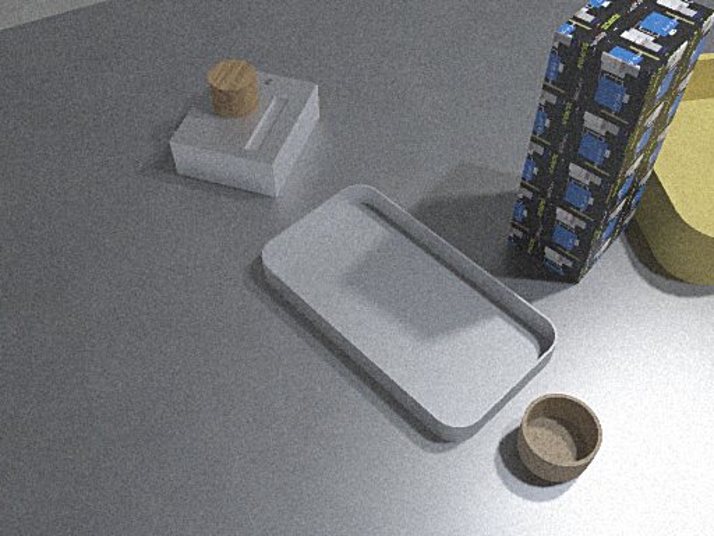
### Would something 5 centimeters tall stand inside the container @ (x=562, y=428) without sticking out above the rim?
no

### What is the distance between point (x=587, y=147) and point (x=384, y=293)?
21 centimeters

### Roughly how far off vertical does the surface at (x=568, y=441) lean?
90 deg

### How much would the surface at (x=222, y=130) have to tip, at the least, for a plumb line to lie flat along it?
90 deg

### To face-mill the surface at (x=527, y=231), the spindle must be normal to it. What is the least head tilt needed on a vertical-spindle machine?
90 deg

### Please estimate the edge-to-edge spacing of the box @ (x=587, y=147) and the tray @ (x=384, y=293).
6 centimeters

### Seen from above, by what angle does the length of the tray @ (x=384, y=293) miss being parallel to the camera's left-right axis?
46 deg

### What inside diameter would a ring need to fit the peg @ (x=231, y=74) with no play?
5 centimeters

